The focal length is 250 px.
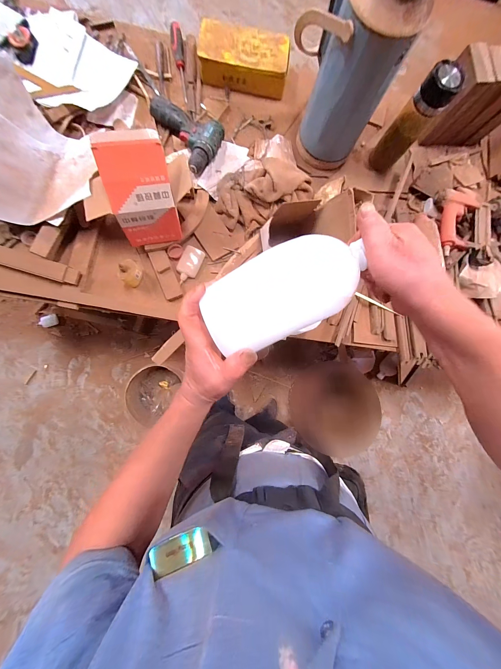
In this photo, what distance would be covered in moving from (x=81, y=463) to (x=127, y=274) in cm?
109.6

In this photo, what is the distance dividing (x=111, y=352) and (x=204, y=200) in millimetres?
942

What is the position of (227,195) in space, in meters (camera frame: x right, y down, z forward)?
(-0.057, -0.350, 0.626)

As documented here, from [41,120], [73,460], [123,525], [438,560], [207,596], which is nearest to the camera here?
[207,596]

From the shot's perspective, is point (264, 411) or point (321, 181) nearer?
point (321, 181)

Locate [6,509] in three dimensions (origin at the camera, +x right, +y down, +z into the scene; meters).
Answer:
(-1.058, 0.758, 1.075)

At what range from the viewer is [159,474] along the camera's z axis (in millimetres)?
308

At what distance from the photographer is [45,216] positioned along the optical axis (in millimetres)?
529

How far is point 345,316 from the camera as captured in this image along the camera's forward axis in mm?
645

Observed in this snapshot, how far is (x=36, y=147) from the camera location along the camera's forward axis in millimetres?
563

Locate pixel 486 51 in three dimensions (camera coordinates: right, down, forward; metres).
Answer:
(0.545, -0.654, 0.574)

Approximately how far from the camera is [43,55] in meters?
0.606

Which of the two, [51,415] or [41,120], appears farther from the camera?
[51,415]

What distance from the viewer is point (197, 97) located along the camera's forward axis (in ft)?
2.205

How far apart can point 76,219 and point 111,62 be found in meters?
0.416

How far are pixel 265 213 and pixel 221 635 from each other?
0.704 meters

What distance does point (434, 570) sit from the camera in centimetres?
128.0

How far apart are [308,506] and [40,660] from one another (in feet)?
0.845

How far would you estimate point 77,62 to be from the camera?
0.608 metres

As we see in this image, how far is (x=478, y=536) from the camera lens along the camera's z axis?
1316mm

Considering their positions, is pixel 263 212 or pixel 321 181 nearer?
pixel 263 212

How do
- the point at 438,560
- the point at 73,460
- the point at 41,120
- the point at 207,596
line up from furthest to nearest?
1. the point at 438,560
2. the point at 73,460
3. the point at 41,120
4. the point at 207,596

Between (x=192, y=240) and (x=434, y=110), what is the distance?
62.5 cm
